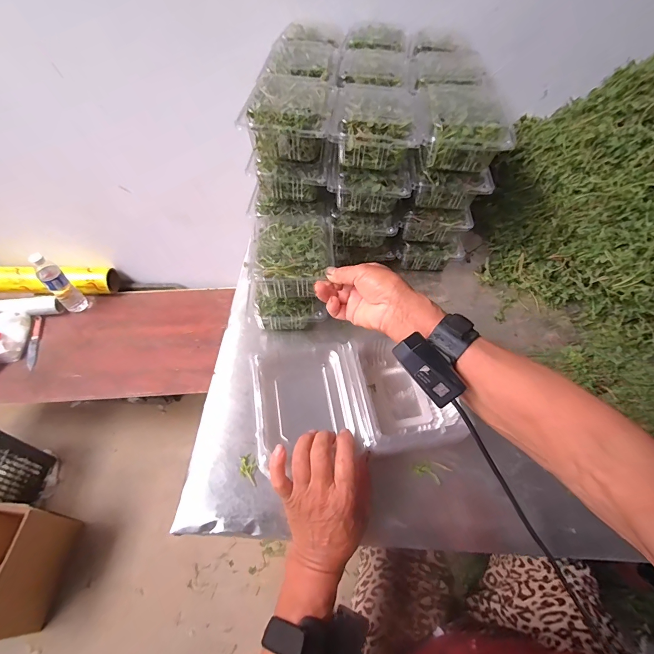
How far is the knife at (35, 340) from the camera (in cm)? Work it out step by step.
Opposite edges: (39, 316), (28, 370)
Physical size parallel to the image plane ≈ 17.0 cm
Size in the image = √((39 − 28)² + (370 − 316)²) = 55 px
Focal length ≈ 350 px
Distance = focal length × physical size ÷ size in the image = 350 × 17.0 ÷ 55 = 108.2 cm
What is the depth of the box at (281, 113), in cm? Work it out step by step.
Opposite edges: (243, 108), (328, 126)
Physical size parallel to the image plane ≈ 11.8 cm
Size in the image = √((328 − 243)² + (126 − 108)²) = 87 px
Distance = focal length × physical size ÷ size in the image = 350 × 11.8 ÷ 87 = 47.5 cm
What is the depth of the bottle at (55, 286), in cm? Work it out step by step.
Opposite edges: (31, 254), (83, 311)
Physical size parallel to the image plane ≈ 23.4 cm
Size in the image = √((83 − 31)² + (311 − 254)²) = 77 px
Distance = focal length × physical size ÷ size in the image = 350 × 23.4 ÷ 77 = 106.4 cm
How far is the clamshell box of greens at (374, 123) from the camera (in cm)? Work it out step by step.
Opposite edges: (329, 130), (419, 131)
Physical size parallel to the image plane ≈ 12.4 cm
Size in the image = √((419 − 329)² + (131 − 130)²) = 90 px
Distance = focal length × physical size ÷ size in the image = 350 × 12.4 ÷ 90 = 48.2 cm
